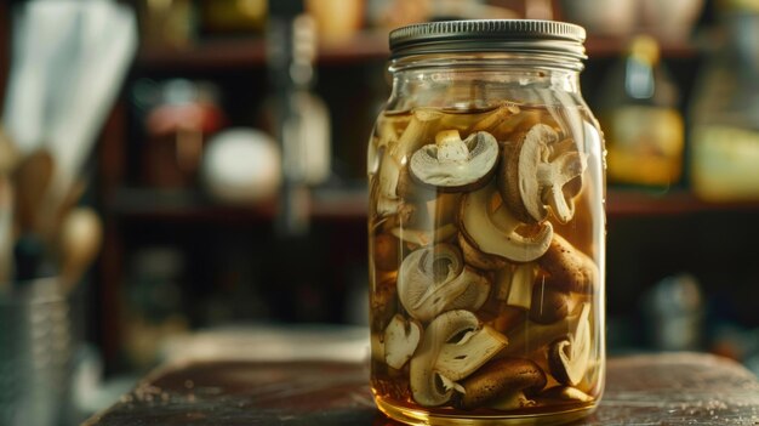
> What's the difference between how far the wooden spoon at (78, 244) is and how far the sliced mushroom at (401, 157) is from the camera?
55 centimeters.
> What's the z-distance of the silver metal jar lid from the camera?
About 65 centimeters.
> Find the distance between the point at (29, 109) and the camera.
Looks like 120 centimeters.
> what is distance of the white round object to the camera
I'd say 150 centimeters.
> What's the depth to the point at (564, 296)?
Looks like 65 centimeters.
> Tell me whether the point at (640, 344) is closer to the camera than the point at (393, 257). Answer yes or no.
No
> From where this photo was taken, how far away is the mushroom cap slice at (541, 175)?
Estimated at 65 centimeters.
